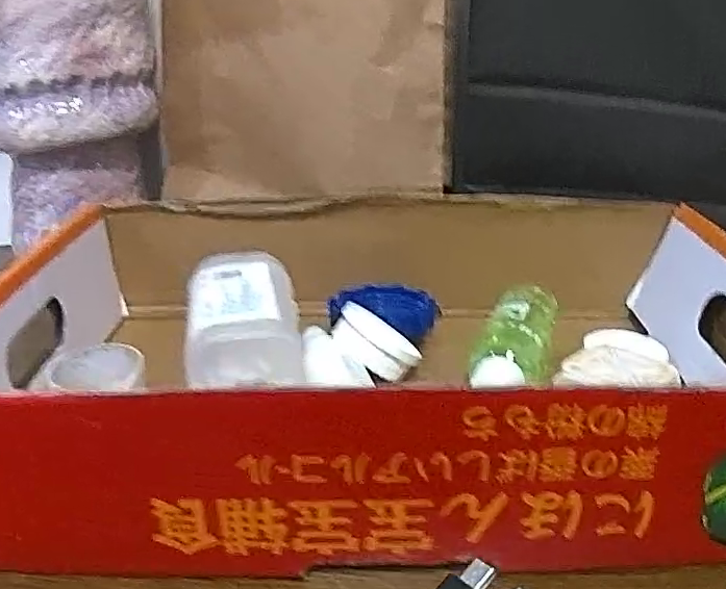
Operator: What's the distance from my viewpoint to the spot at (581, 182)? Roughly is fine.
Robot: about 47 centimetres
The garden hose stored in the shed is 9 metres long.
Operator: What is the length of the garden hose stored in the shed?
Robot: 9 metres.
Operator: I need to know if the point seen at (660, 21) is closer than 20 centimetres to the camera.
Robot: no
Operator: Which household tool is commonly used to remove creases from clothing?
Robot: An iron.
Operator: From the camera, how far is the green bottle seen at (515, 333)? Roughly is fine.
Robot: about 34 centimetres
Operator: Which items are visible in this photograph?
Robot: The photograph shows a cardboard box, several bottles and containers, a dark blue item, a brown paper surface, a fluffy textile and a USB connector.
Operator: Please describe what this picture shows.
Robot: The picture shows an open printed cardboard box holding an assortment of plastic containers and other small items, with a fluffy fabric and other objects behind it.
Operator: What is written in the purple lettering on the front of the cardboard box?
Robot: The lettering is orange, not purple.
